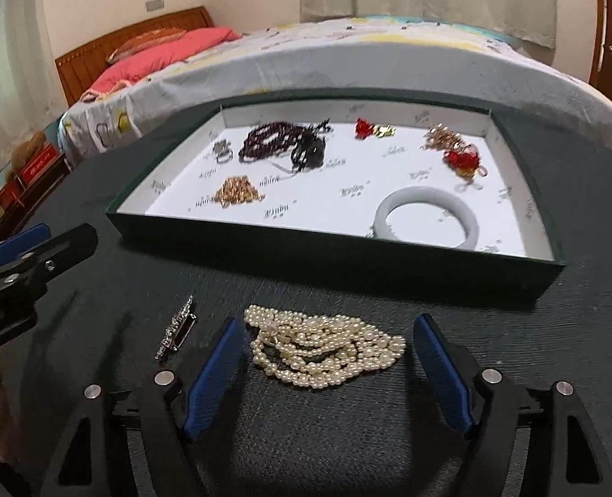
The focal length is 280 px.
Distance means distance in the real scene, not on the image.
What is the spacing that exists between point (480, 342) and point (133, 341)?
8.07 inches

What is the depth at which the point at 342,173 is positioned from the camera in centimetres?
22.3

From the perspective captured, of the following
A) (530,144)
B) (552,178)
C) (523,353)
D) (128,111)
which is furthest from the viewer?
(128,111)

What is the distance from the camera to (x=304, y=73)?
0.458 metres

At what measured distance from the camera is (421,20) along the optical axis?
1.137m

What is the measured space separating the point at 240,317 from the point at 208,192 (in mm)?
134

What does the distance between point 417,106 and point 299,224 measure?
7.41 inches

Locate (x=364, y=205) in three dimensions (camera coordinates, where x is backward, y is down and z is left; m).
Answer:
(-0.192, -0.030, -0.041)

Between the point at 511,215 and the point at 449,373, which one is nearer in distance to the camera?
the point at 449,373

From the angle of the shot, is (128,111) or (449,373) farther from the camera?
(128,111)

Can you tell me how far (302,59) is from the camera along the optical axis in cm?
44.5

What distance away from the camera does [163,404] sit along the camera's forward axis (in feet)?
0.201

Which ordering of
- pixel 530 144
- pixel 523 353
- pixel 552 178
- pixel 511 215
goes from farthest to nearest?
pixel 530 144 > pixel 552 178 > pixel 511 215 > pixel 523 353

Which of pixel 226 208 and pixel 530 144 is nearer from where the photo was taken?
pixel 226 208

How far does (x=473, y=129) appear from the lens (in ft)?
0.779

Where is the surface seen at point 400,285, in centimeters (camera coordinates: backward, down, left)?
(-14.6, 2.0, -5.2)

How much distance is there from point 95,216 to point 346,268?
1.015 feet

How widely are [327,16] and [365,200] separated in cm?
186.6

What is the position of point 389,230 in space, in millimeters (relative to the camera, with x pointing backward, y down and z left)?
(-165, -11, -51)

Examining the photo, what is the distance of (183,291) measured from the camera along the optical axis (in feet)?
0.559

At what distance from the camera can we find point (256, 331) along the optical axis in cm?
14.3

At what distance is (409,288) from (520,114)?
41.6 cm

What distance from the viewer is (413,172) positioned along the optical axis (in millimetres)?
211
